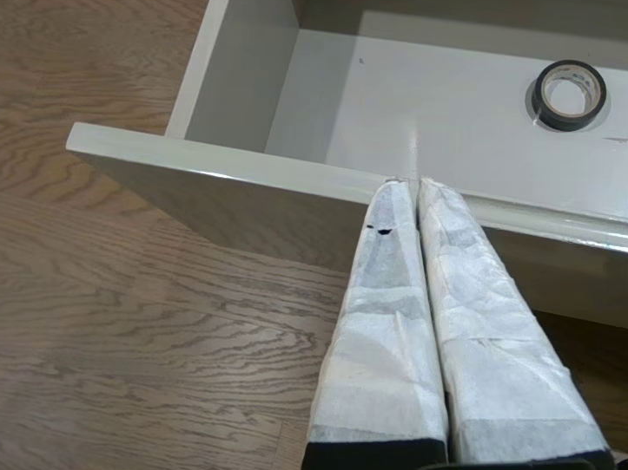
<question>How far back from the lens is pixel <551, 48>? Report lengths in cm. Round it. Say it as you would aloud.</question>
<answer>fifty-two centimetres</answer>
<question>Please report the distance between the lens and the tape roll. Report lengths in cm. Round it. Say it as you would aloud. It may not be in the frame, in which case answer 'NOT_FOUND'.</question>
<answer>fifty-one centimetres</answer>
<question>Tell me the distance from the viewpoint to pixel <134, 26>. Report lengths in cm. Round it. Say it as you would aloud.</question>
<answer>one hundred twelve centimetres</answer>
